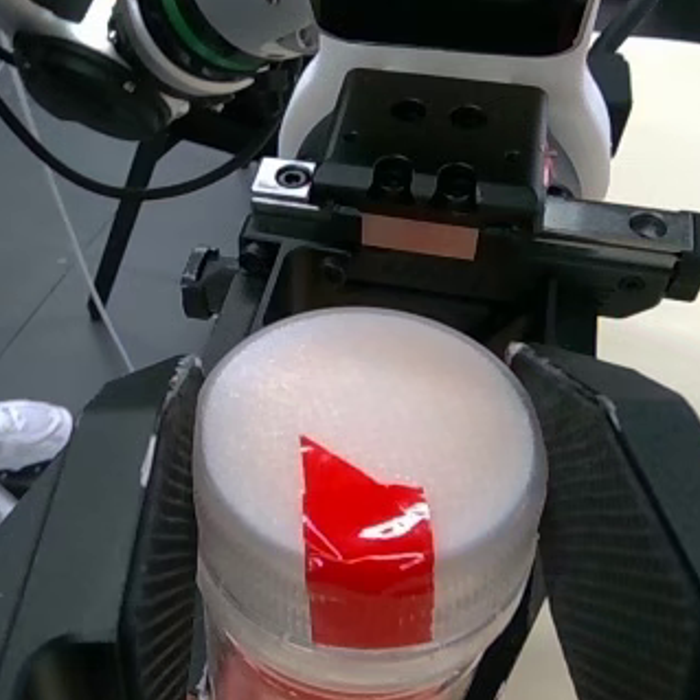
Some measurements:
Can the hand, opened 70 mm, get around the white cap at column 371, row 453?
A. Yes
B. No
A
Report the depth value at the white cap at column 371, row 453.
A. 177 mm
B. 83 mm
B
